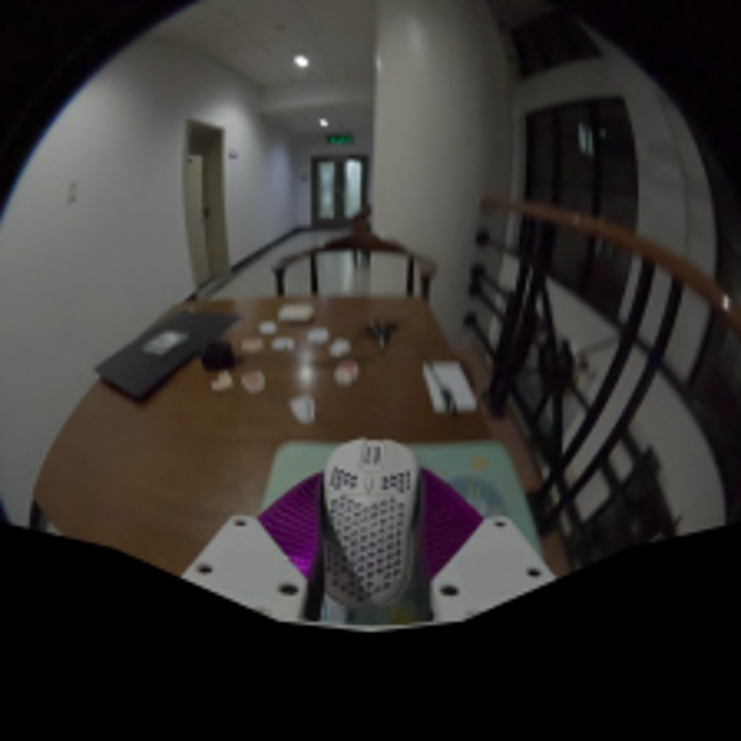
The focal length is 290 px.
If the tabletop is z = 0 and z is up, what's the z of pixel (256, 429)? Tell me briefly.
It's 0.000 m up.

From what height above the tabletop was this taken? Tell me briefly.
It's 0.249 m up.

